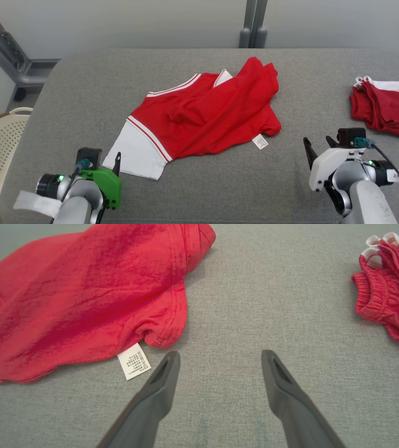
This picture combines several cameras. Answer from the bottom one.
What depth does the camera see pixel column 274, row 265 at? -> 28.0 centimetres
Tell me how far into the scene the care label seen at column 134, row 361 sits, measured from the camera. -> 21.2 centimetres
Which is closest to the camera between pixel column 185, row 288 and pixel column 317, row 437? -> Pixel column 317, row 437
Checking: how far is pixel column 168, row 338 from my camera right now? -> 19.9 centimetres
Work out how far pixel column 146, row 374 is from the camera's viewpoint. -> 20.6 centimetres
Range to pixel column 9, row 279? -> 21.2 centimetres
